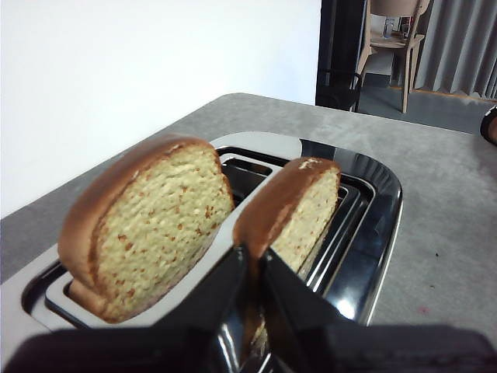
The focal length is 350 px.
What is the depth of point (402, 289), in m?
0.380
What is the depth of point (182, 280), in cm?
16.9
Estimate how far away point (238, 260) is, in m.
0.116
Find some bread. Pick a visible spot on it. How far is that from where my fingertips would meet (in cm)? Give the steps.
Where the fingertips would meet: pixel (254, 258), depth ≈ 13.3 cm
Bread: pixel (142, 224), depth ≈ 16.9 cm
Ahead = object depth - fingertip depth = 16.9 - 13.3 = 3.6 cm
Right of the fingertips ≈ -5.3 cm
Down from the fingertips ≈ -0.9 cm
Straight-line distance = √(ahead² + right² + down²) = √(3.6² + (-5.3)² + (-0.9)²) = 6.5 cm
